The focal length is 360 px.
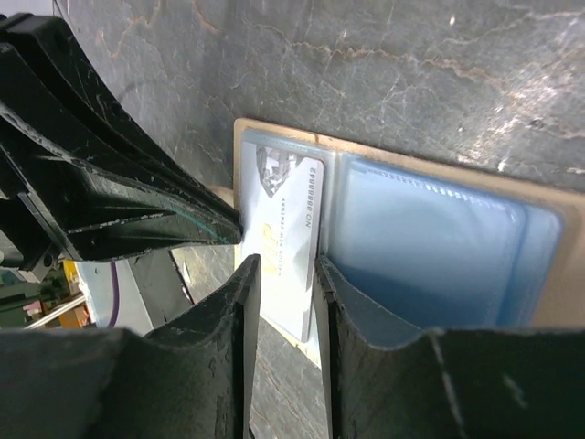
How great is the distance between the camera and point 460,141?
0.331 feet

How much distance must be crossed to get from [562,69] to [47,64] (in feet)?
0.546

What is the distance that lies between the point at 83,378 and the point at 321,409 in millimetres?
170

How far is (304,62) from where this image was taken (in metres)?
0.142

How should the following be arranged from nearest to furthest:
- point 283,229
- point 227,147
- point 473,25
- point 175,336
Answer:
1. point 175,336
2. point 473,25
3. point 283,229
4. point 227,147

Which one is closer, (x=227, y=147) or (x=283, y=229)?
(x=283, y=229)

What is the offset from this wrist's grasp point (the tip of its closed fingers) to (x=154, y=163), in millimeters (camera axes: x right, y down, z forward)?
(-61, -44, 16)

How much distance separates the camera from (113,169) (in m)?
0.149

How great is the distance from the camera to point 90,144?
144 millimetres

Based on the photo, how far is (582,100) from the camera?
0.079m

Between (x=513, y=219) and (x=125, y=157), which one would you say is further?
(x=125, y=157)

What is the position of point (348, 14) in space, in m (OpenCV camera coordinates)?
(0.020, -0.071, 0.122)

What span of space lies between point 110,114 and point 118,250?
0.069 m

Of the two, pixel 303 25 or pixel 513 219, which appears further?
pixel 303 25

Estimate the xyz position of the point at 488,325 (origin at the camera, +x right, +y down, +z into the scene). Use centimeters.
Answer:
(5.7, 3.0, 10.3)

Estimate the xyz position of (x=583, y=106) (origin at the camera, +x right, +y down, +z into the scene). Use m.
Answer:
(0.065, -0.025, 0.079)

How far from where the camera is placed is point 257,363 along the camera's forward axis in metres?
0.221

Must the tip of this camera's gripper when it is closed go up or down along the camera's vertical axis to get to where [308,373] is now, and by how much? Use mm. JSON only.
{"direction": "down", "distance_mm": 59}

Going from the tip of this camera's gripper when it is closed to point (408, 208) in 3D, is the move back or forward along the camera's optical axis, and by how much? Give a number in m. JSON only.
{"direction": "back", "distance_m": 0.032}

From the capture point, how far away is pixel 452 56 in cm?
9.8

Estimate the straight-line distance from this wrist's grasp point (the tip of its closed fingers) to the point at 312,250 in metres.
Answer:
0.013

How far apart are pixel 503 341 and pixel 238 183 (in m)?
0.168

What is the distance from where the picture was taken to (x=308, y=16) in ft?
0.447

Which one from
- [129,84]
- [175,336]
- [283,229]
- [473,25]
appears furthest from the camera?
[129,84]

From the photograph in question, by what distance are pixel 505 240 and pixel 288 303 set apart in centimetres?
10.4

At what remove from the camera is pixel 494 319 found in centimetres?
10.2
